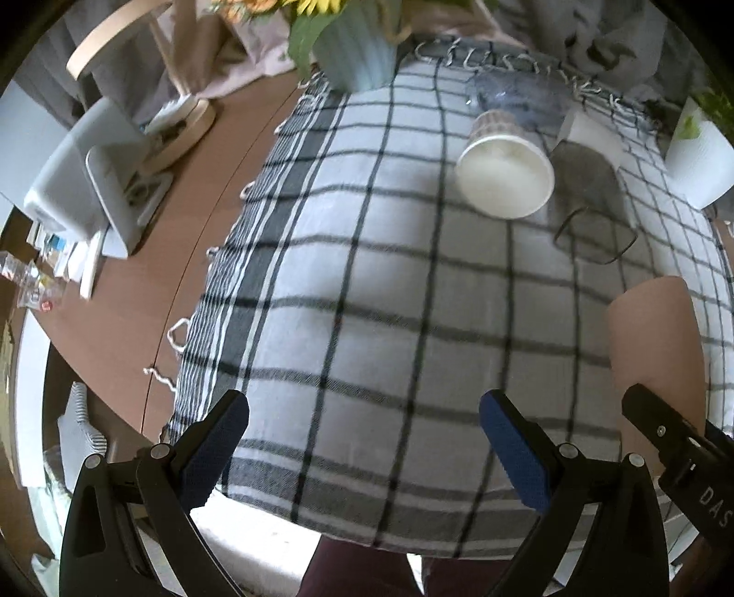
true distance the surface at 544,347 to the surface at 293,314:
19 centimeters
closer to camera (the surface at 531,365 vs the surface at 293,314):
the surface at 531,365
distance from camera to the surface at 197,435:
7 centimeters
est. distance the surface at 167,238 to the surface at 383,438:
32 centimeters
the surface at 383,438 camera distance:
17 centimeters
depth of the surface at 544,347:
17 centimeters
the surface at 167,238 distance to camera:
27 centimeters
